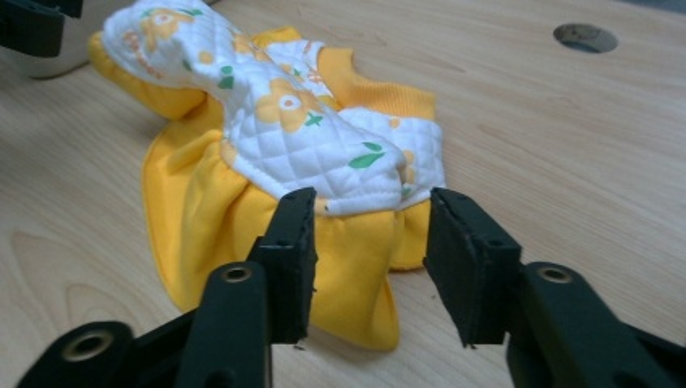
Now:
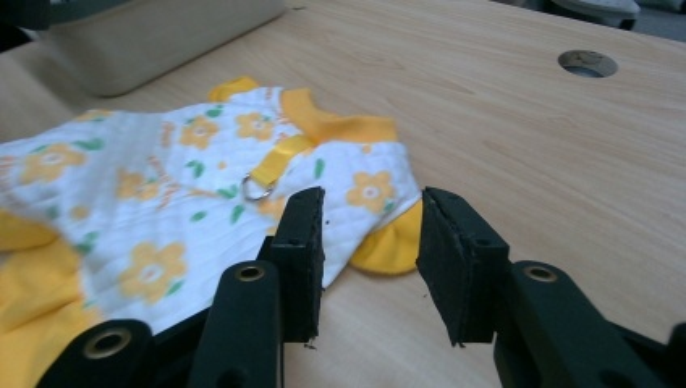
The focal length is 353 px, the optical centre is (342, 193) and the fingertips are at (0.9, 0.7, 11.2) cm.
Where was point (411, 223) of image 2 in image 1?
[422, 218]
